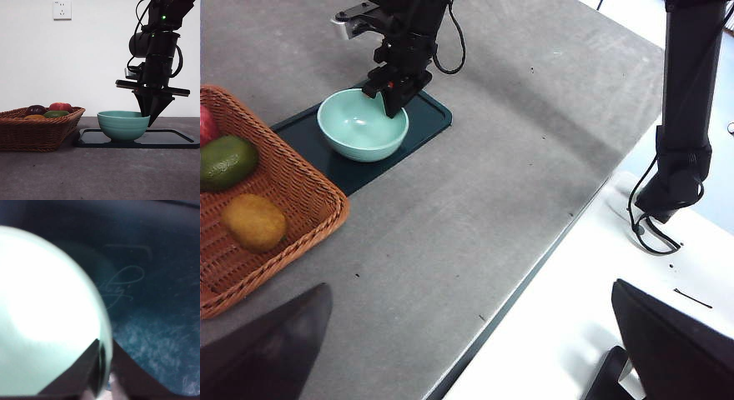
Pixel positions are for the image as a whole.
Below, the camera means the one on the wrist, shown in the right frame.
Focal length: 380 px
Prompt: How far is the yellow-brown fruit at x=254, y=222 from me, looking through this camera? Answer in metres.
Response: Roughly 0.415 m from the viewpoint.

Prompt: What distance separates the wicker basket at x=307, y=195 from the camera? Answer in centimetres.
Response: 46.8 cm.

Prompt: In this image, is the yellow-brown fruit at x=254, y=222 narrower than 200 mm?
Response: Yep

